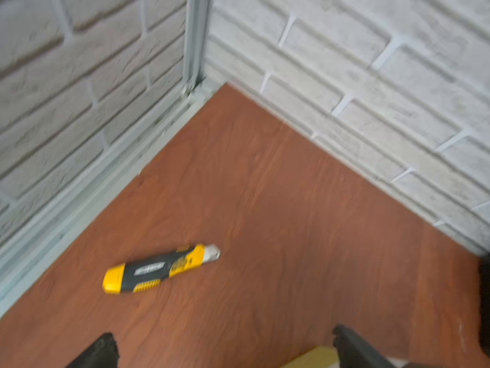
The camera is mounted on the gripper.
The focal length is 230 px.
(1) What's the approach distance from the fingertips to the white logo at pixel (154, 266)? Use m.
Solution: Around 0.181 metres to go.
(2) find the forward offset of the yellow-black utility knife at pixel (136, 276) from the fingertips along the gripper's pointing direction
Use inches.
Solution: The yellow-black utility knife at pixel (136, 276) is 6.6 inches ahead.
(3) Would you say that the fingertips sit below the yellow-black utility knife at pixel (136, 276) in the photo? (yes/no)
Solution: Yes.
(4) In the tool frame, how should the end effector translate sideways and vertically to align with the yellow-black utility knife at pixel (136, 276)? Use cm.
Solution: Aligning the claw with the yellow-black utility knife at pixel (136, 276) in the gripper's frame takes 12.1 centimetres to the left and 12.1 centimetres down.
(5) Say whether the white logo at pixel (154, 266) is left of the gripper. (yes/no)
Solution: Yes.
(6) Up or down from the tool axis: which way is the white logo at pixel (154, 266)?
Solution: In the gripper's frame, the vertical direction toward the white logo at pixel (154, 266) is down.
